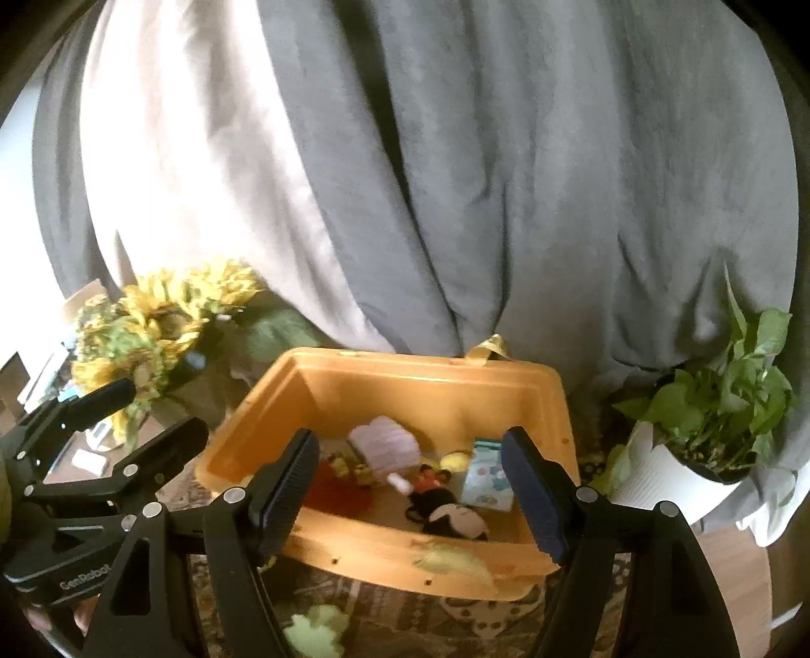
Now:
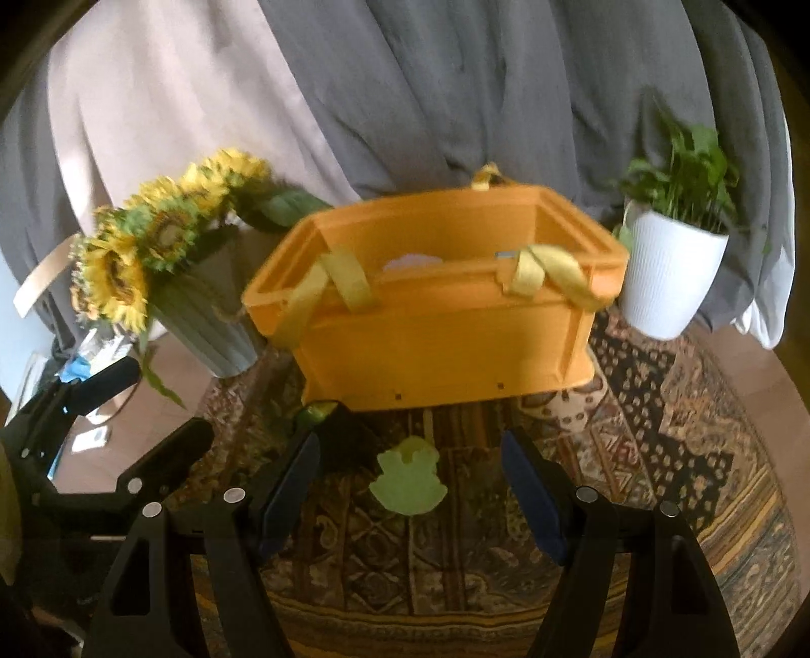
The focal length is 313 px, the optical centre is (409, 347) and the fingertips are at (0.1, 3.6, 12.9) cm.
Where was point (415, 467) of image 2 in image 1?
[319, 635]
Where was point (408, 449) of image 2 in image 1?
[319, 618]
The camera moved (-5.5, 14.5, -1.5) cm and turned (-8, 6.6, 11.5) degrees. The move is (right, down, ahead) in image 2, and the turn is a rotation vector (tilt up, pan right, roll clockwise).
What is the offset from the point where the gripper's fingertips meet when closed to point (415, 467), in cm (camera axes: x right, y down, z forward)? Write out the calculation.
In image 1: (319, 635)
Lens distortion: too large to triangulate
Estimated depth ≈ 21.2 cm
Right of the camera ≈ 0.4 cm
Down from the camera ≈ 8.6 cm
Offset = (right, down, depth) − fingertips = (0.4, 8.6, 21.2) − (0.1, 3.6, 12.9) = (0.3, 5.0, 8.3) cm
Between the fingers? no
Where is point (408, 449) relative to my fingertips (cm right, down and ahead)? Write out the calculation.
In image 1: (319, 618)
Lens distortion: too large to triangulate
Estimated depth ≈ 22.3 cm
Right of the camera ≈ -0.1 cm
Down from the camera ≈ 7.5 cm
Offset = (right, down, depth) − fingertips = (-0.1, 7.5, 22.3) − (0.1, 3.6, 12.9) = (-0.2, 3.9, 9.4) cm
Between the fingers? no
